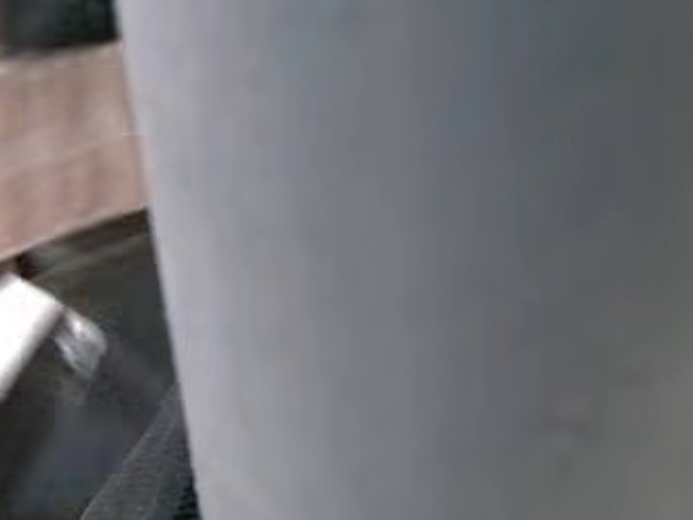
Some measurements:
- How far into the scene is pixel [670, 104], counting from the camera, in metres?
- Its depth is about 0.044 m.
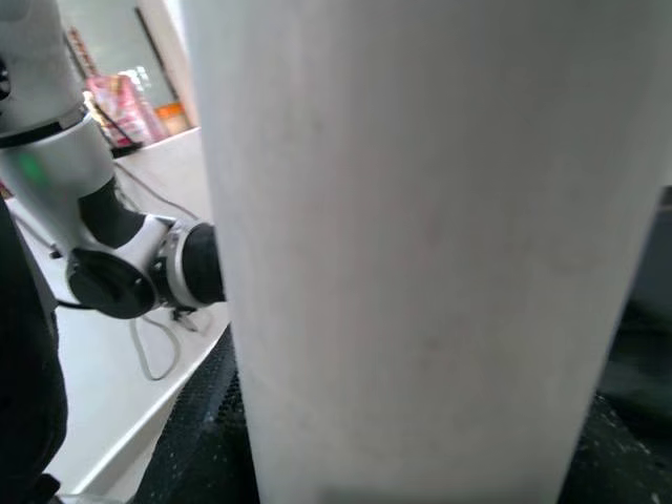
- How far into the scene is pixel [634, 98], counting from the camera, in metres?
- Its depth is about 0.047 m.
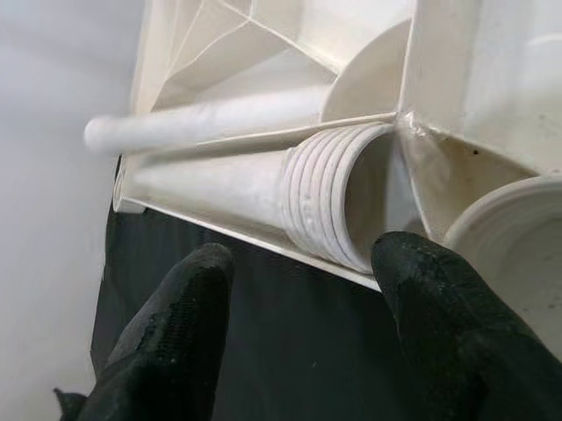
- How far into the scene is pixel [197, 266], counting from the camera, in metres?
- Its depth is about 0.084 m.
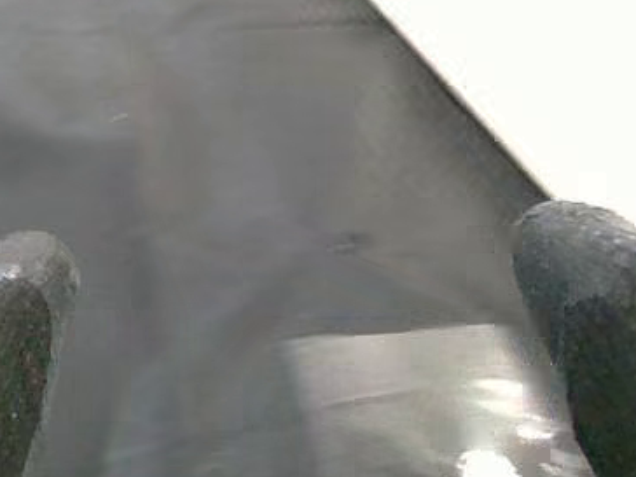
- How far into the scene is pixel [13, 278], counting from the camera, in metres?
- Its depth is about 0.079 m.
